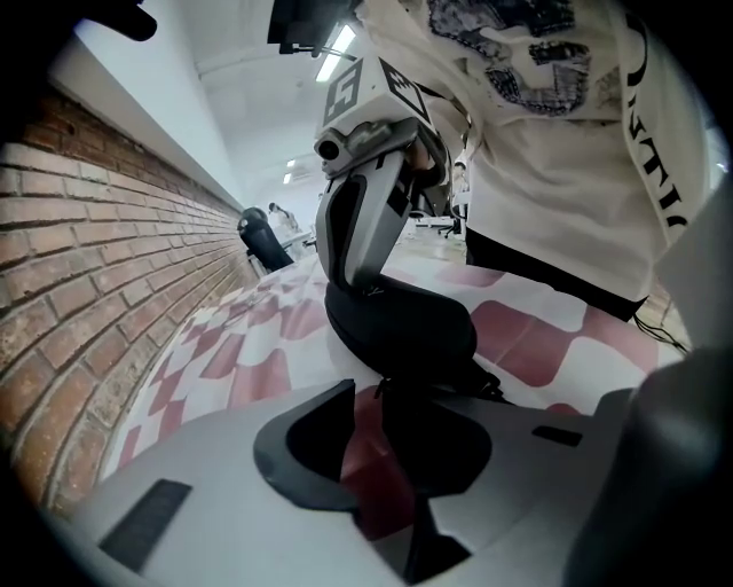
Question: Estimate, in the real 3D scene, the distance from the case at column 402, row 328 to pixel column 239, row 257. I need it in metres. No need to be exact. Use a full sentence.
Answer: The segment joining the case at column 402, row 328 and pixel column 239, row 257 has a length of 1.88 metres.

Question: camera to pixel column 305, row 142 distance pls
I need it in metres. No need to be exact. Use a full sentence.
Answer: From the lens, pixel column 305, row 142 is about 2.45 metres away.

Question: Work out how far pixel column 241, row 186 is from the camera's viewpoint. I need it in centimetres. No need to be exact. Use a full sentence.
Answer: In camera coordinates, pixel column 241, row 186 has a depth of 233 centimetres.

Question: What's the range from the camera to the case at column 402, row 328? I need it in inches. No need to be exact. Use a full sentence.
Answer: Measured from the camera, the case at column 402, row 328 is 4 inches away.

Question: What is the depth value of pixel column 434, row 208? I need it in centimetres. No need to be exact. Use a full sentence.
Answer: The range from the camera to pixel column 434, row 208 is 16 centimetres.

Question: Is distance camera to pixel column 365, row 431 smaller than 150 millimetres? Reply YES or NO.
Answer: YES

